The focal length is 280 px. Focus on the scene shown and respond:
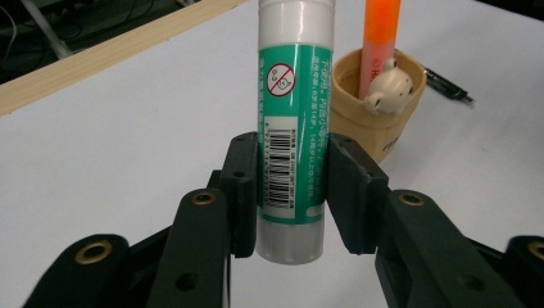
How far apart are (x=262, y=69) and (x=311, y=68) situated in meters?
0.015

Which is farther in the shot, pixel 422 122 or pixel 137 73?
pixel 137 73

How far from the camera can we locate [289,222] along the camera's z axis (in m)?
0.092

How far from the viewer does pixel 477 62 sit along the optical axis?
33.9 cm

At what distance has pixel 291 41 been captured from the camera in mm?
81

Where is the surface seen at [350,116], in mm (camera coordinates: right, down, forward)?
(57, -28, 203)

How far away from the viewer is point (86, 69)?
37.6cm

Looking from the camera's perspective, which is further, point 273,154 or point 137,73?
point 137,73

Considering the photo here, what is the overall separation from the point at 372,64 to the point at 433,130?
107 mm

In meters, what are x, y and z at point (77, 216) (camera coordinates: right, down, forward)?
(-0.163, 0.052, 0.231)

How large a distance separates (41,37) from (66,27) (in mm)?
135

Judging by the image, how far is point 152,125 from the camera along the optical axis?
0.290m

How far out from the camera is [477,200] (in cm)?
23.2

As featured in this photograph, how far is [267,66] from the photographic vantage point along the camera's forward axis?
0.279 feet

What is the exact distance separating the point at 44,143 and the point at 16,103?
0.115 m

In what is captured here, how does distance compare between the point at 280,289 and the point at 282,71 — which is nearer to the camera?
the point at 282,71

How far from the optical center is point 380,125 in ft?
0.652

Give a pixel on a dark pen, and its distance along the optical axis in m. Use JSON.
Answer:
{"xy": [449, 87], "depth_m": 0.299}

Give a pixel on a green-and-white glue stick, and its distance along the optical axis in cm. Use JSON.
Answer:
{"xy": [294, 121], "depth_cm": 8.4}

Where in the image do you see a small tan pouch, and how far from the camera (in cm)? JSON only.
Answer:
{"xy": [380, 126], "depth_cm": 20.0}
